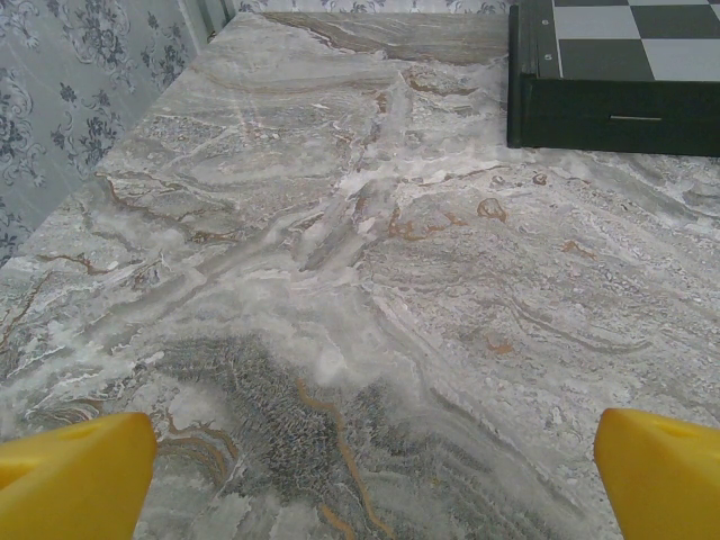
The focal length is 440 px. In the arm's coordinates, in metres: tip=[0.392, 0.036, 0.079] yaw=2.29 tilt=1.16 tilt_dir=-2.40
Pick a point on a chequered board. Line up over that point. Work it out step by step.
Chequered board: at (612, 66)
Going straight down, the gripper lands at: (384, 506)
Gap right in the picture ~ 0.116 m
Gap up in the picture ~ 0.176 m
Picture right, in the arm's axes = (cos(yaw), sin(yaw)) = (cos(2.29), sin(2.29)) = (-0.659, 0.752)
Picture up, in the arm's axes = (-sin(yaw), cos(yaw)) = (-0.752, -0.659)
Move = gap right * picture right + gap up * picture up = 0.116 * (-0.659, 0.752) + 0.176 * (-0.752, -0.659) = (-0.209, -0.029) m
Goal = tip + move = (0.392, 0.036) + (-0.209, -0.029) = (0.183, 0.007) m
Distance to move = sqrt((-0.209)**2 + (-0.029)**2) = 0.211 m
Lined up before the move (within 0.02 m)? 0.211 >= 0.02, so no
